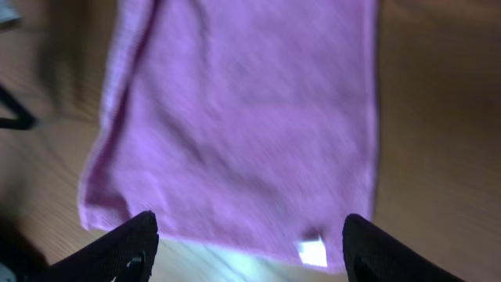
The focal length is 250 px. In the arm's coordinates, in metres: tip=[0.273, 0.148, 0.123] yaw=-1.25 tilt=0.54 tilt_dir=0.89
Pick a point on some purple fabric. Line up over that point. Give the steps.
Purple fabric: pixel (236, 150)
Where the gripper would land: (295, 183)
Gap right in the image: about -0.055 m
Gap up in the image: about 0.028 m
Image right, in the arm's axes = (cos(yaw), sin(yaw)) = (cos(-1.25), sin(-1.25)) = (0.315, -0.949)
Image up, in the arm's axes = (-sin(yaw), cos(yaw)) = (0.949, 0.315)
Move = gap right * image right + gap up * image up = -0.055 * (0.315, -0.949) + 0.028 * (0.949, 0.315) = (0.009, 0.061) m
New position = tip + move = (0.273, 0.148) + (0.009, 0.061) = (0.282, 0.209) m
Length of the move = sqrt(0.009^2 + 0.061^2) = 0.062 m
Lined up already (within 0.02 m)? 0.062 >= 0.02, so no
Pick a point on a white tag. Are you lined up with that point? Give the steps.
White tag: pixel (311, 247)
Where the gripper would land: (295, 183)
Gap right in the image: about 0.015 m
Gap up in the image: about -0.054 m
Image right, in the arm's axes = (cos(yaw), sin(yaw)) = (cos(-1.25), sin(-1.25)) = (0.315, -0.949)
Image up, in the arm's axes = (-sin(yaw), cos(yaw)) = (0.949, 0.315)
Move = gap right * image right + gap up * image up = 0.015 * (0.315, -0.949) + (-0.054) * (0.949, 0.315) = (-0.047, -0.031) m
New position = tip + move = (0.273, 0.148) + (-0.047, -0.031) = (0.226, 0.117) m
Length of the move = sqrt((-0.047)^2 + (-0.031)^2) = 0.056 m
Lined up (within 0.02 m)? 0.056 >= 0.02, so no
